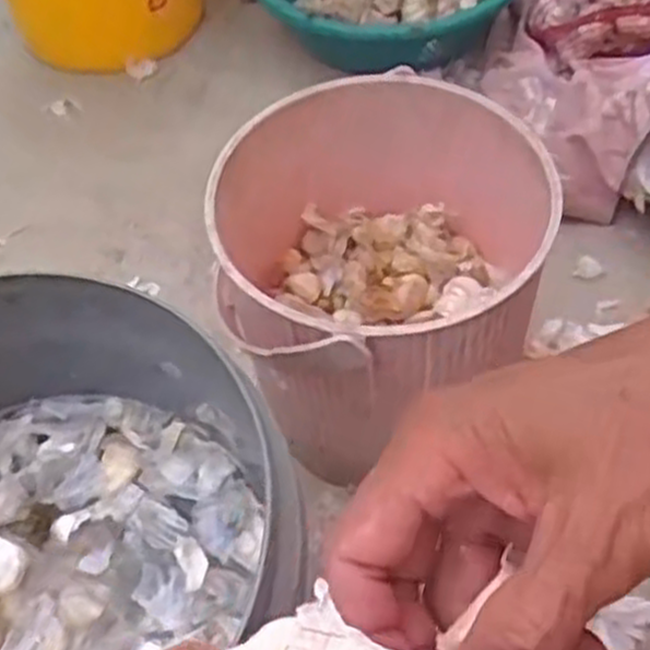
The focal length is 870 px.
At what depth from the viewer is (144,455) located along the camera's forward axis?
535 millimetres

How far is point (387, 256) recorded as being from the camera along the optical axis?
0.76 m

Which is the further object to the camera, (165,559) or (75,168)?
(75,168)

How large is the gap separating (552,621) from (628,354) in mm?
66

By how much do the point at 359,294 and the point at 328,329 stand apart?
18.3 centimetres

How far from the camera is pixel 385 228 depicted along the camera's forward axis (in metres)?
0.76

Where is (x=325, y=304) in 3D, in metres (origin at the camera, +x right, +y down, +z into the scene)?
(0.000, -0.018, 0.743)

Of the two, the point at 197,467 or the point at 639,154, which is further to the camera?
the point at 639,154

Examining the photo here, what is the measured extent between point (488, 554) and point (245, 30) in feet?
3.37

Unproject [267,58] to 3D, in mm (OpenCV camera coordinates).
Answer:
(-77, -355, 1145)

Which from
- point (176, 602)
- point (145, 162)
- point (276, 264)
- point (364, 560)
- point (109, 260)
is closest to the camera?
point (364, 560)

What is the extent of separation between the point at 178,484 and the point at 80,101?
712 mm

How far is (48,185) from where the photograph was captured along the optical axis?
3.263 feet

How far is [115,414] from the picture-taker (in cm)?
55.4

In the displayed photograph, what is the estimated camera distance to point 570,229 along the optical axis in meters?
0.92

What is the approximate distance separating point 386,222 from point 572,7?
1.706 feet

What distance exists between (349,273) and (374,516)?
1.724 ft

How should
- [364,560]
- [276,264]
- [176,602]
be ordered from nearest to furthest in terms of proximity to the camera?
[364,560] < [176,602] < [276,264]

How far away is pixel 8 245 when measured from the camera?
0.94m

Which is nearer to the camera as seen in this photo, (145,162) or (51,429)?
(51,429)

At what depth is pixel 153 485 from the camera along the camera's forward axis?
0.52 meters

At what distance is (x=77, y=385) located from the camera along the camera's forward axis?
21.83 inches

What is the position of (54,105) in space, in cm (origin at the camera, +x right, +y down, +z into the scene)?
(-33.4, -27.1, 107.4)
